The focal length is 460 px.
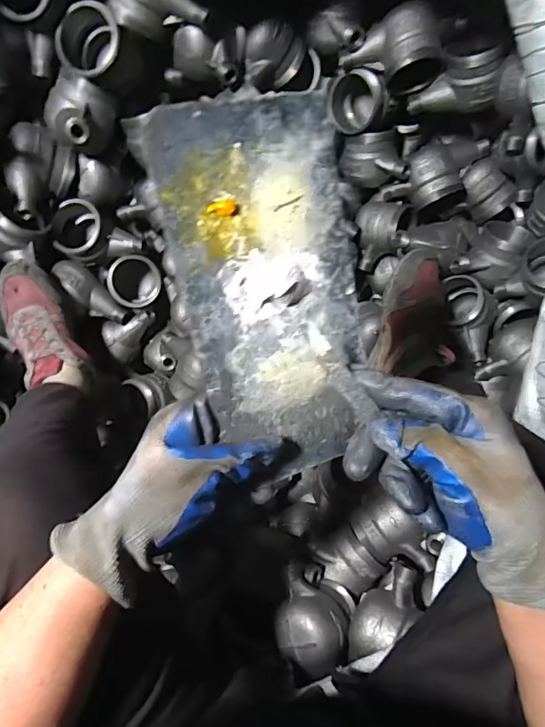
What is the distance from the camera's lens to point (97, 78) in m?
0.580

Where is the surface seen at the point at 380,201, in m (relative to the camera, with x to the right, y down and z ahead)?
(0.171, -0.255, 0.747)

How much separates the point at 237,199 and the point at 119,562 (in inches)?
8.75

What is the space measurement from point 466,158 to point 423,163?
0.221 feet

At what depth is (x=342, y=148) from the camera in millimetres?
720

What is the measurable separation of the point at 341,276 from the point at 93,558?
23.4cm

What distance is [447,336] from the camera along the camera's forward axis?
0.712 metres

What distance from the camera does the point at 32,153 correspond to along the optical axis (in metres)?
0.600

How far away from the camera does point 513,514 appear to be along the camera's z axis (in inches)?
9.91

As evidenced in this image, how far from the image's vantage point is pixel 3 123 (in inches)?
23.63

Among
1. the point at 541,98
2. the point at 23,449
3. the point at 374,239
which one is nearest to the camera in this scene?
the point at 23,449

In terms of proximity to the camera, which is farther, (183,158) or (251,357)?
(251,357)

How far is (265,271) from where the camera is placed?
0.963 feet

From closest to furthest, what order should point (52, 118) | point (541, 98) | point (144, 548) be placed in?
point (144, 548) < point (541, 98) < point (52, 118)

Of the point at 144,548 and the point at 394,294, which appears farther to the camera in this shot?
the point at 394,294

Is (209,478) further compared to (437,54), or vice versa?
(437,54)

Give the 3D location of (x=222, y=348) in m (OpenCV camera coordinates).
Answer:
(-0.031, -0.009, 0.290)

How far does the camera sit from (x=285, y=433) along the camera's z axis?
1.035 feet

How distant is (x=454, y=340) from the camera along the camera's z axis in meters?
0.708

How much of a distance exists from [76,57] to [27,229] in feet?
0.731

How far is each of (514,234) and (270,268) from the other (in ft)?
1.834

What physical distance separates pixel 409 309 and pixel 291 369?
1.337 ft

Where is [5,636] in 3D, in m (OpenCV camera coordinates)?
(-0.150, 0.153, 0.250)
